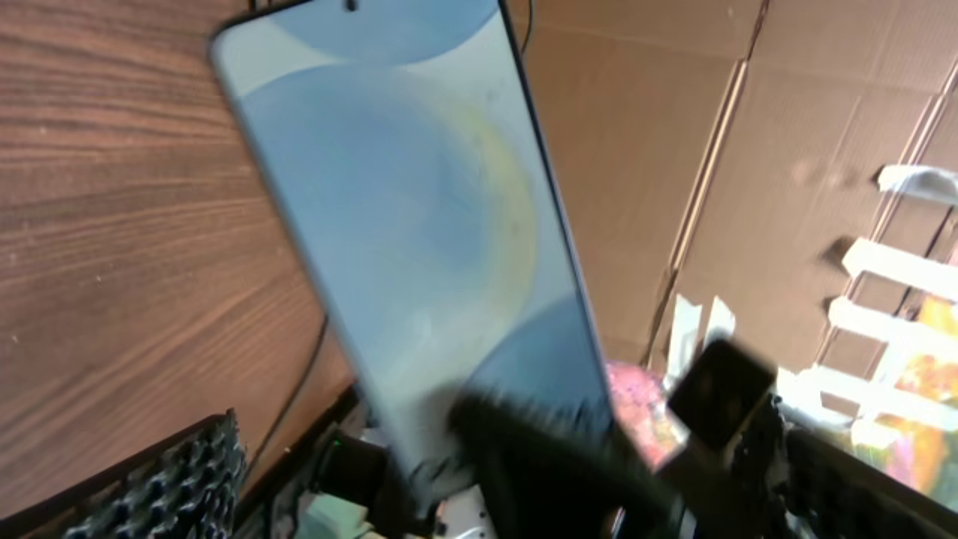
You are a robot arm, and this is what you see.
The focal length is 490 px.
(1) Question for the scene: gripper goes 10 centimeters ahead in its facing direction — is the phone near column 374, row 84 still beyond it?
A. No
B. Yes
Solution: A.
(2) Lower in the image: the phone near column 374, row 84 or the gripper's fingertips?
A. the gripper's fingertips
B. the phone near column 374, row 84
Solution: A.
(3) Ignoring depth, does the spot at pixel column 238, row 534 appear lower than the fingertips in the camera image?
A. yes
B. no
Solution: A.
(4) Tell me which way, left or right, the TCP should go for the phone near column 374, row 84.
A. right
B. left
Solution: B.
